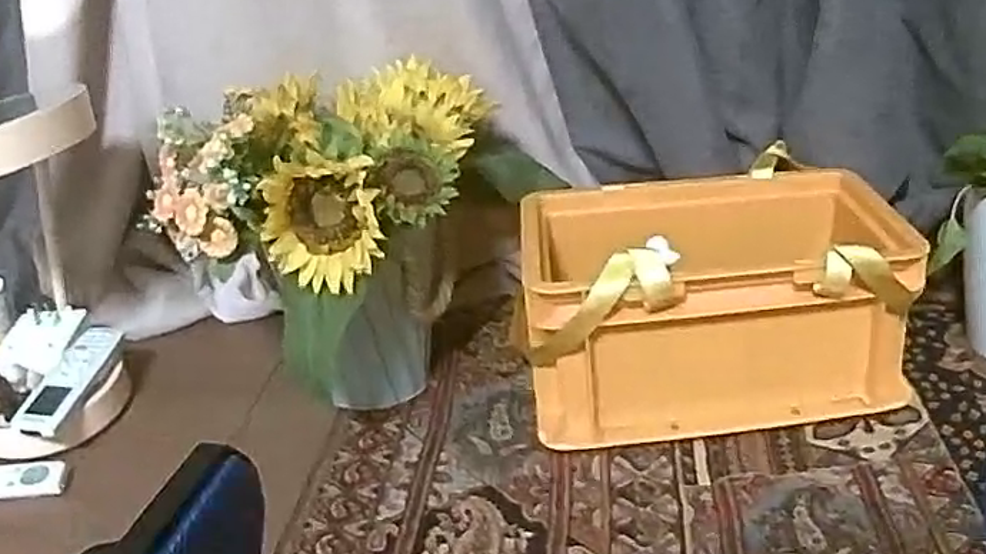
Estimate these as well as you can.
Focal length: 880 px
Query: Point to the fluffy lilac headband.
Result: not found
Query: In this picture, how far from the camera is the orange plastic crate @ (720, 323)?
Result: approx. 24.4 inches
